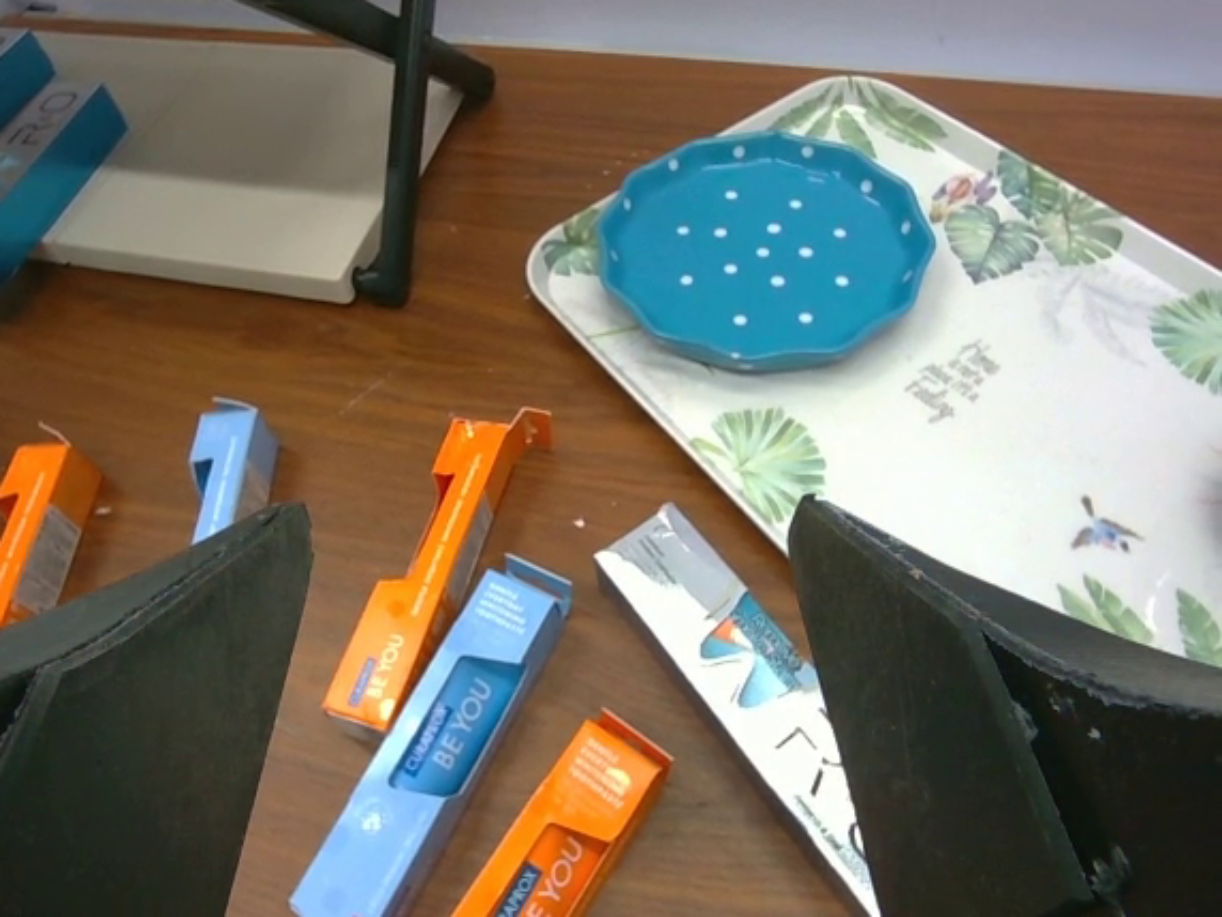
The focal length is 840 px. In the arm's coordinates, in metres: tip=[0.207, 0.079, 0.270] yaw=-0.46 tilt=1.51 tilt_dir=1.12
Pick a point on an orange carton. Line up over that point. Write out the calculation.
Orange carton: at (554, 858)
Going straight down, the gripper lands at: (622, 797)
Gap right in the picture ≈ -0.028 m
Gap up in the picture ≈ -0.020 m
Picture right, in the arm's axes = (cos(yaw), sin(yaw)) = (cos(-0.46), sin(-0.46)) = (0.896, -0.444)
Picture up, in the arm's axes = (-sin(yaw), cos(yaw)) = (0.444, 0.896)
Move = gap right * picture right + gap up * picture up = -0.028 * (0.896, -0.444) + (-0.020) * (0.444, 0.896) = (-0.034, -0.005) m
Goal = tip + move = (0.207, 0.079) + (-0.034, -0.005) = (0.173, 0.074) m
Distance to move = sqrt((-0.034)^2 + (-0.005)^2) = 0.034 m
Lined up already (within 0.02 m)? 0.034 >= 0.02, so no
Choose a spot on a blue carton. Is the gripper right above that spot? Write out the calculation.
Blue carton: at (389, 836)
Going straight down, the gripper lands at: (622, 797)
Gap right in the picture ≈ -0.093 m
Gap up in the picture ≈ -0.013 m
Picture right, in the arm's axes = (cos(yaw), sin(yaw)) = (cos(-0.46), sin(-0.46)) = (0.896, -0.444)
Picture up, in the arm's axes = (-sin(yaw), cos(yaw)) = (0.444, 0.896)
Move = gap right * picture right + gap up * picture up = -0.093 * (0.896, -0.444) + (-0.013) * (0.444, 0.896) = (-0.089, 0.030) m
Goal = tip + move = (0.207, 0.079) + (-0.089, 0.030) = (0.118, 0.109) m
Distance to move = sqrt((-0.089)^2 + 0.030^2) = 0.094 m
Lined up (within 0.02 m)? 0.094 >= 0.02, so no
